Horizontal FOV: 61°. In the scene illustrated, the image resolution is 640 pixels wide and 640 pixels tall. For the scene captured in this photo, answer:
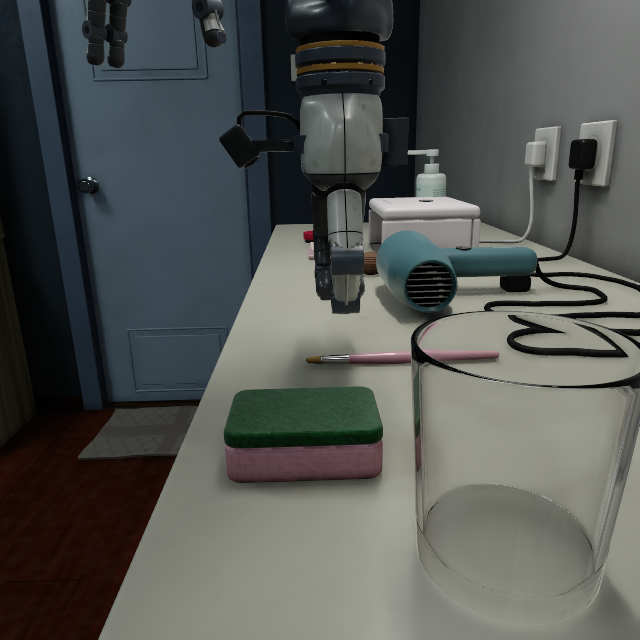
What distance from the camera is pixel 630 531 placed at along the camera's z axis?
231 mm

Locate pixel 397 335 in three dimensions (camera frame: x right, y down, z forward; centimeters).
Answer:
(7.0, 1.4, 48.4)

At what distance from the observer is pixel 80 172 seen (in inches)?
79.55

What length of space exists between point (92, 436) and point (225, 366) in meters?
1.850

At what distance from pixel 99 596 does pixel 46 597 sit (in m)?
0.128

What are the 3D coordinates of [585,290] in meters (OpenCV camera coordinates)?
(0.305, -0.034, 0.618)

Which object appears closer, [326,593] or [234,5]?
[326,593]

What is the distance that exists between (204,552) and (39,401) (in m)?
2.314

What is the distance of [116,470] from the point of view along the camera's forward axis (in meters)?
1.817

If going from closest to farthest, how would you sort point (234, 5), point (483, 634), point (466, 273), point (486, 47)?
point (483, 634)
point (466, 273)
point (486, 47)
point (234, 5)

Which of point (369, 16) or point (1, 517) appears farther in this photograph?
point (1, 517)

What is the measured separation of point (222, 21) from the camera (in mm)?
1883

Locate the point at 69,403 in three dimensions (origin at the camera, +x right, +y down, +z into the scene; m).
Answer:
(-1.045, 0.348, 2.241)

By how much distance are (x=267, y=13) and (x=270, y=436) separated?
193.9 centimetres

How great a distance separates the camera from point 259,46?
186.3 cm

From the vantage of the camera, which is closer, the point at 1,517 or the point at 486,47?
the point at 486,47

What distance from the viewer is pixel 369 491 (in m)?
0.262

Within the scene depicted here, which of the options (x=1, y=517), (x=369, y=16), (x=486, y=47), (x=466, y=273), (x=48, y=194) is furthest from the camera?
(x=48, y=194)

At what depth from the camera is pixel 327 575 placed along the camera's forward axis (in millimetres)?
210

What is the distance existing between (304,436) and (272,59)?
1.900m

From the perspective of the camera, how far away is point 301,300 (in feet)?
1.994

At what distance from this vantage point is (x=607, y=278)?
0.661m

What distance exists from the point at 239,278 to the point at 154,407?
25.74 inches
